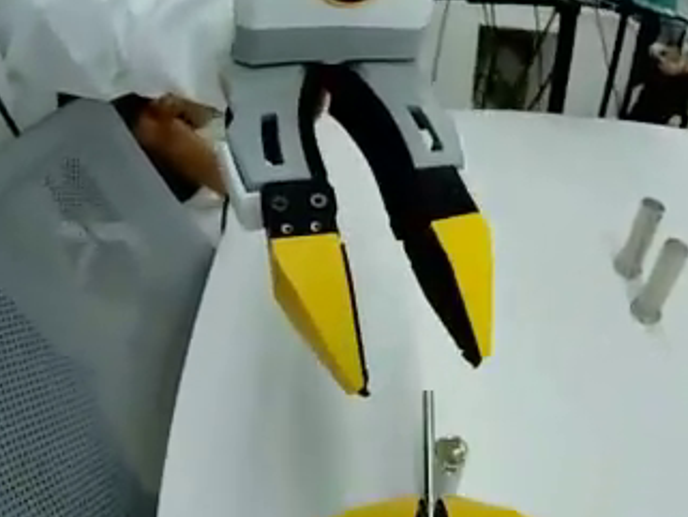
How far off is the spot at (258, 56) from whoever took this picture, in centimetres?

16.0

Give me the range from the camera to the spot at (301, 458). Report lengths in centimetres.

22.1

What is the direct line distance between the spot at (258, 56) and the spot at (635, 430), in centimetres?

26.8

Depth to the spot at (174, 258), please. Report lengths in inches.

13.1

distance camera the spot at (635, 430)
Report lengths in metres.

0.209

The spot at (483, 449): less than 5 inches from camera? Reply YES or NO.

NO

